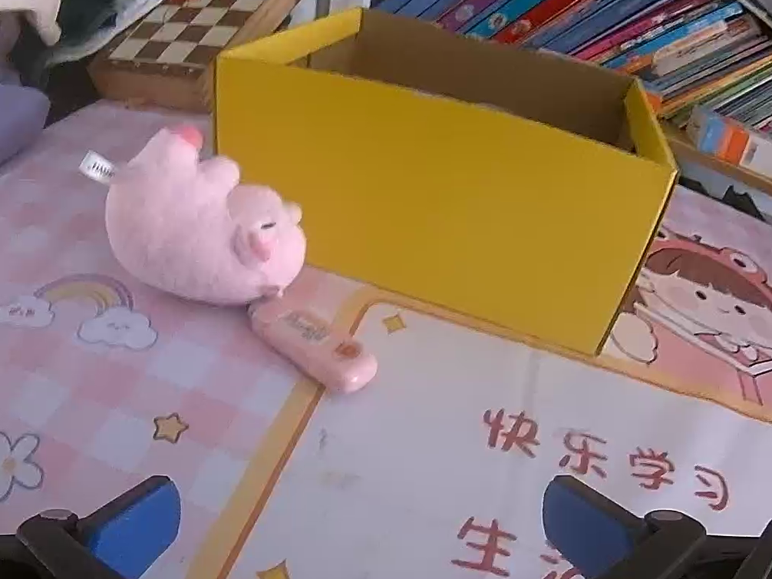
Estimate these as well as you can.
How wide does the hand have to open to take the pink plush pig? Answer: 0.070 m
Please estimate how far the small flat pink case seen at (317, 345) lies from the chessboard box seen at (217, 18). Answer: 0.421 m
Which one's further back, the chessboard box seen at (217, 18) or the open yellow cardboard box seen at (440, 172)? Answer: the chessboard box
